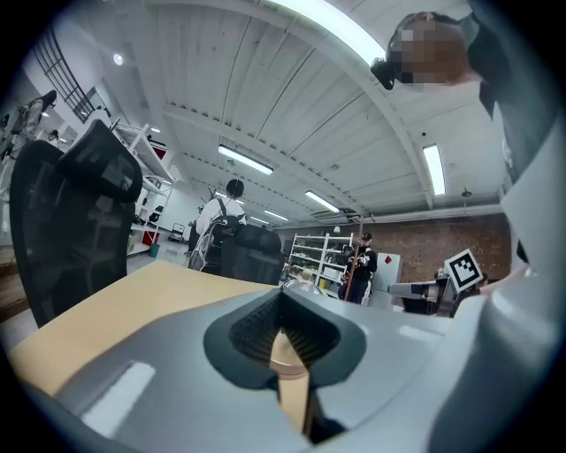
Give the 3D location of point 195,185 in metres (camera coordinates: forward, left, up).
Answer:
(3.439, 2.541, 1.211)

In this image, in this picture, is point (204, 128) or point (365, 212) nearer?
point (204, 128)

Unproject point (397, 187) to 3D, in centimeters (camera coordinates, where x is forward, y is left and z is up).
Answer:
(162.6, -176.5, 60.3)

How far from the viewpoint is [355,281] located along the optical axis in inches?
54.30

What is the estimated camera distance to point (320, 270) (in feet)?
9.62

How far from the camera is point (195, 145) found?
6.359 ft

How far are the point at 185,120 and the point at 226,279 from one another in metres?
1.98

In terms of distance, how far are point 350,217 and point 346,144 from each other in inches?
71.84

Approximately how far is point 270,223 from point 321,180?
7.392ft

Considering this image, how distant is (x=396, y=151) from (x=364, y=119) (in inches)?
22.03

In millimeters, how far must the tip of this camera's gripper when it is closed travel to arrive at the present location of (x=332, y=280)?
2942

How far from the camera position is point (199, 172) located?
291.3cm

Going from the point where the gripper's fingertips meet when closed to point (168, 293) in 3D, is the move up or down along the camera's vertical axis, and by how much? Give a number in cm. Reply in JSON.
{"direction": "down", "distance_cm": 11.7}

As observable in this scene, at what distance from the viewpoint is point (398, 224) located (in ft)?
6.87

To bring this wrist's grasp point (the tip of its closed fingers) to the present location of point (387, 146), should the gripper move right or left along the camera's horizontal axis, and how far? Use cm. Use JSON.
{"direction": "right", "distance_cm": 114.9}

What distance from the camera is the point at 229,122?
1.37 meters

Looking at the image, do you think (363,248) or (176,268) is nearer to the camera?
(176,268)

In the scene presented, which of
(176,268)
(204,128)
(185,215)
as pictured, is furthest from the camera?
(185,215)

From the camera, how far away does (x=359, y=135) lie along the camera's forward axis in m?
1.14

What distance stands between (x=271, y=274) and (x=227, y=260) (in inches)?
9.48

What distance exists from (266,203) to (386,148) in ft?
10.17

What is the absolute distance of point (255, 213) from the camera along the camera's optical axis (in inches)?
150.51

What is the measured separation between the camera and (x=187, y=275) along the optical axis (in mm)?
434

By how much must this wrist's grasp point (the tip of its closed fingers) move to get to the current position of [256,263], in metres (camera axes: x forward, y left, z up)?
(0.539, 0.137, -0.130)

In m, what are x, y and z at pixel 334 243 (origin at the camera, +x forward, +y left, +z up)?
(3.048, -1.260, -0.410)

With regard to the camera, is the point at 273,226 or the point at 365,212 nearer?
the point at 365,212

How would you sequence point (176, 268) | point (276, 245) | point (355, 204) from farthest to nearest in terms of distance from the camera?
point (355, 204), point (276, 245), point (176, 268)
